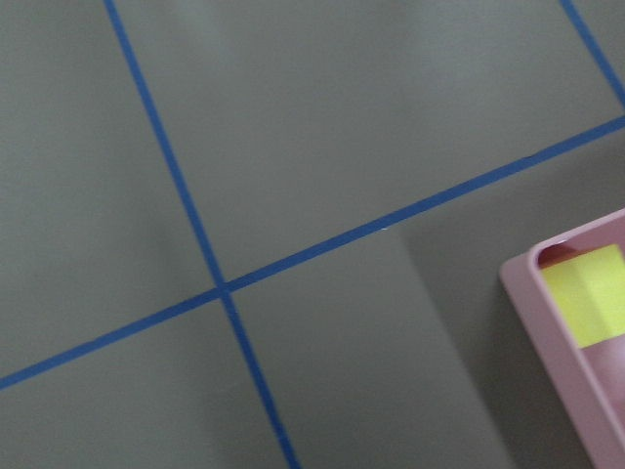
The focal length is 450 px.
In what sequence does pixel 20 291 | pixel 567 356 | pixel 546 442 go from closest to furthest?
pixel 567 356
pixel 546 442
pixel 20 291

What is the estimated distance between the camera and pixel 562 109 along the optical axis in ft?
1.326

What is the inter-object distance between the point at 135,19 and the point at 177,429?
1.317 ft

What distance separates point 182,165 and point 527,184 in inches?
12.53

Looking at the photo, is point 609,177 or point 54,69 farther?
point 54,69

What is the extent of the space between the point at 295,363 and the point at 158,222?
18.5 cm

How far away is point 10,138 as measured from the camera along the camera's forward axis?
45.8 centimetres

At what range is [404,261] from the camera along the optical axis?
405 mm

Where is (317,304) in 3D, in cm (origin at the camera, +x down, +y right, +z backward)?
(6.1, 0.5, -40.9)

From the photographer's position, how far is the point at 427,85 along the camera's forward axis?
419 mm

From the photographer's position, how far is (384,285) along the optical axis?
40.4cm

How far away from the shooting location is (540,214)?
397mm

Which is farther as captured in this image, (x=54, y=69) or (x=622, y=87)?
(x=54, y=69)

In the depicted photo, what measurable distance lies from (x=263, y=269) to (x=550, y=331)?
0.238 m

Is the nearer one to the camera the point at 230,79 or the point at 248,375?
the point at 248,375

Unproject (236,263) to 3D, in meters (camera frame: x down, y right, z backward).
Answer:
(0.025, -0.070, -0.420)

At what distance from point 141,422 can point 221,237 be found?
0.602ft

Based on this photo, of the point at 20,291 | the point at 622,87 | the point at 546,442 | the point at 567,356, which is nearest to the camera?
the point at 567,356

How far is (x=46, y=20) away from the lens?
46.8 cm

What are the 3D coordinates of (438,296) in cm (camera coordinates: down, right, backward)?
(5.3, 11.1, -39.8)

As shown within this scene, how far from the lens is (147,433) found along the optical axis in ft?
1.352

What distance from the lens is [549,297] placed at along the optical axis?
0.958 ft

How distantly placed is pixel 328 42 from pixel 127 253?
0.913ft
